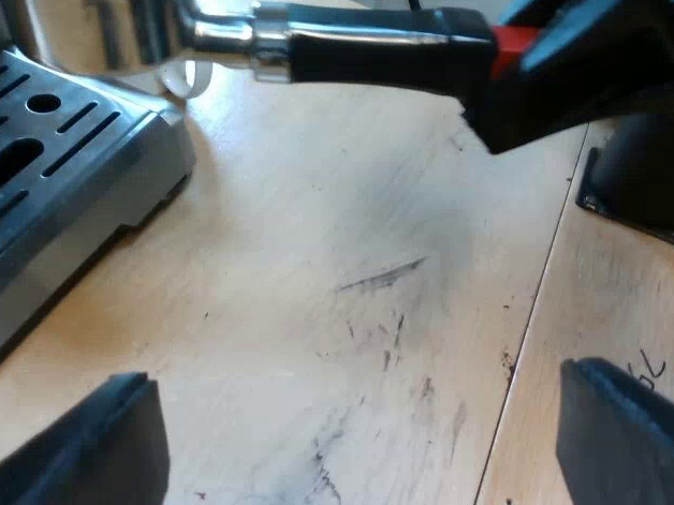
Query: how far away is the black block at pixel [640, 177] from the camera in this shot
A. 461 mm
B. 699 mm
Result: A
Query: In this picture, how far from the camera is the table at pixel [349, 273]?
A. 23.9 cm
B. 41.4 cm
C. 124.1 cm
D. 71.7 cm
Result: B
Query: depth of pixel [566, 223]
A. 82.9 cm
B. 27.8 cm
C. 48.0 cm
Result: C
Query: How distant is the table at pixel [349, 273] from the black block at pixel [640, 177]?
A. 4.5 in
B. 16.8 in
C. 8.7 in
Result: C
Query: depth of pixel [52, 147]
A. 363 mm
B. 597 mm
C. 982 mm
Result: A
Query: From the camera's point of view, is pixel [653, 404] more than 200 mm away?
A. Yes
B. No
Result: B
